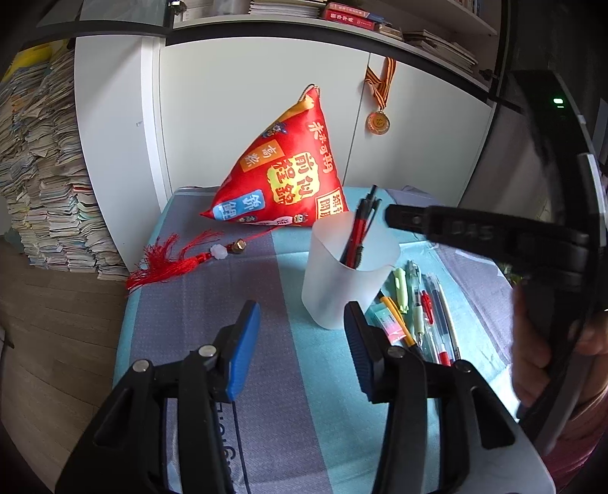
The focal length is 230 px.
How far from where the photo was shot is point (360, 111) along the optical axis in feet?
1.754

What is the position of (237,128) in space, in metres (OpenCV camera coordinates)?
(-0.172, -0.304, 0.518)

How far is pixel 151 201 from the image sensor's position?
54.0 centimetres

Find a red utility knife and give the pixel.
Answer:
(357, 237)

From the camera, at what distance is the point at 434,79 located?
467mm

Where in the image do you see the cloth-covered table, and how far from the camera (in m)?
(235,289), 0.245 m

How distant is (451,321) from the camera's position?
0.236m

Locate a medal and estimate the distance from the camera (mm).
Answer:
[377,122], 545 mm

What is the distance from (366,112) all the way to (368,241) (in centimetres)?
49.5

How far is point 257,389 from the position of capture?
0.171 meters

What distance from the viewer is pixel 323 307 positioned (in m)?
0.208

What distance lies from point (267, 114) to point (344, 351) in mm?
542

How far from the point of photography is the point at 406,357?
0.072 meters

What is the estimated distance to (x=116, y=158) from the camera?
42.5 centimetres

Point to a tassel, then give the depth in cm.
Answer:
(167, 262), 24.9 cm

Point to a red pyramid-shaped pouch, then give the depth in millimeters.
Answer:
(289, 179), 255 millimeters

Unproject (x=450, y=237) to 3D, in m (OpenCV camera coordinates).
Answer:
(0.057, -0.004, 0.079)

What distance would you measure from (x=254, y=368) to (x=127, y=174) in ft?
1.956

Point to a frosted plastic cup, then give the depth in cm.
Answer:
[342,289], 18.1 cm

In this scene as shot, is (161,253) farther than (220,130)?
No

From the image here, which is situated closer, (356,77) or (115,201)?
(356,77)

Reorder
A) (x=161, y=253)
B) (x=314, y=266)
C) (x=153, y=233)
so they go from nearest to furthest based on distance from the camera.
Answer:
(x=314, y=266), (x=161, y=253), (x=153, y=233)

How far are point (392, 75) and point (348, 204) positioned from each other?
16.20 inches
